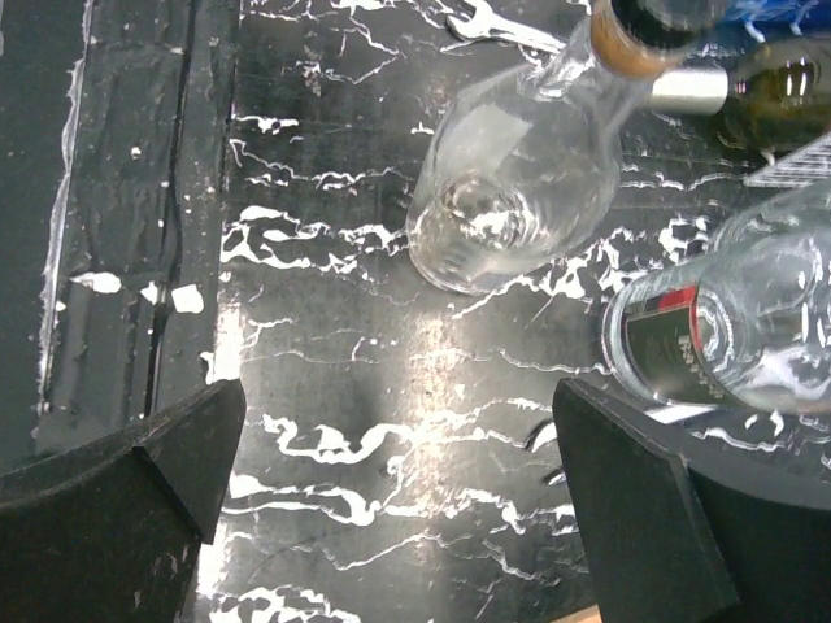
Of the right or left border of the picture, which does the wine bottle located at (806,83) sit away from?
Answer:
left
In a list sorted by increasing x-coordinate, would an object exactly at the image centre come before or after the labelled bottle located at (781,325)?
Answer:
before
